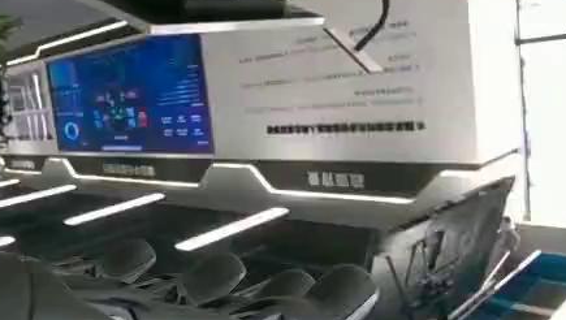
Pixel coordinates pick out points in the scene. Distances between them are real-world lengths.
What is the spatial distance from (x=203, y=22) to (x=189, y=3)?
0.045m

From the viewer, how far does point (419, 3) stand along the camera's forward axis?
538.6 cm

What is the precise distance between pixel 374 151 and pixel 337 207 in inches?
31.39

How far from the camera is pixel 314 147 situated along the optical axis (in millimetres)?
6461

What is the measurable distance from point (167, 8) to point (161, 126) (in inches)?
274.75

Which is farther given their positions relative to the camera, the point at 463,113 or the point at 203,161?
the point at 203,161

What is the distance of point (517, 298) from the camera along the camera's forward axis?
3922 mm

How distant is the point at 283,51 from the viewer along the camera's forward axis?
6.420m

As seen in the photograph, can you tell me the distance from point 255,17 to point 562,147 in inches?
221.54

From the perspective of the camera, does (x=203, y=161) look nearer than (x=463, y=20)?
No

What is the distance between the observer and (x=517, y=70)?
5945mm

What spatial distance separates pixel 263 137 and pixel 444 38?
95.88 inches

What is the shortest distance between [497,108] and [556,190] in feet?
3.910

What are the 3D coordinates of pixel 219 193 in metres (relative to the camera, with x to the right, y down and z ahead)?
(-0.872, 0.441, 7.470)

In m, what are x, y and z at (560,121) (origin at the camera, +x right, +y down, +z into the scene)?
(2.686, -0.382, 5.983)

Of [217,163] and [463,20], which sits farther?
[217,163]

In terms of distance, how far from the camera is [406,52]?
18.238 ft

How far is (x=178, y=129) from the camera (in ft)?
25.152

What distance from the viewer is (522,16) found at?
19.440 ft

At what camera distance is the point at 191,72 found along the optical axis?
7246mm

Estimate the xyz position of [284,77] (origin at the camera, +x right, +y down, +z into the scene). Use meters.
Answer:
(-0.012, -0.945, 6.506)
